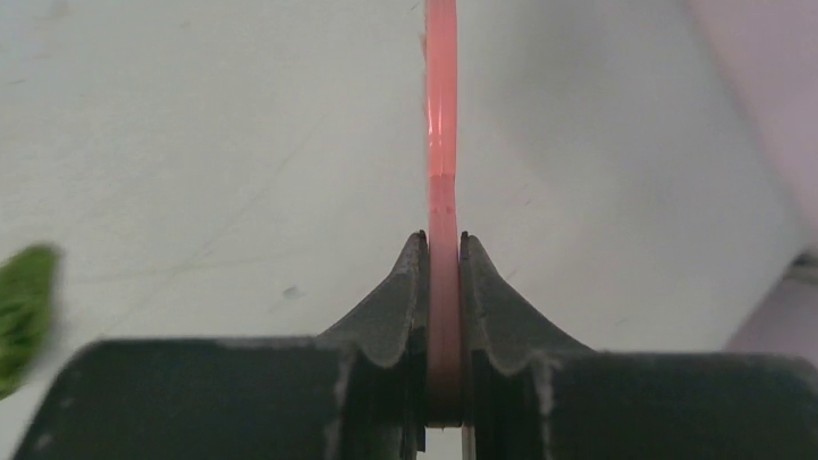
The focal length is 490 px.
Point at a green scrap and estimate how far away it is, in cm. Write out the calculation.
Position in the image: (14, 303)
Opposite edges: (0, 399), (20, 251)
Span in the image = √((20 − 0)² + (399 − 251)²) = 149 px
Real span ≈ 8.7 cm
Depth = focal length × real span / span in the image = 490 × 8.7 / 149 = 28.6 cm
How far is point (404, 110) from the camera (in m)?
0.392
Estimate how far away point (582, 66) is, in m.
0.451
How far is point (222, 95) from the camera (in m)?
0.344
